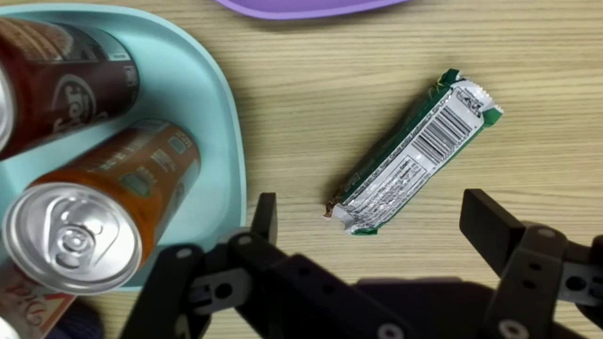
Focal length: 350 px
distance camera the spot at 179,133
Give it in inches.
roughly 9 inches

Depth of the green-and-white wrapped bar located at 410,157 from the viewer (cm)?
roughly 22 centimeters

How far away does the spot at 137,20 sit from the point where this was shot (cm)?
roughly 19 centimeters

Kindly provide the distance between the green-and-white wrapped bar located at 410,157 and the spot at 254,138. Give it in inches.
roughly 4 inches

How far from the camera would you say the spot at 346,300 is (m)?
roughly 0.08 meters

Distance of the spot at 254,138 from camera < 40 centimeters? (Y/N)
Y

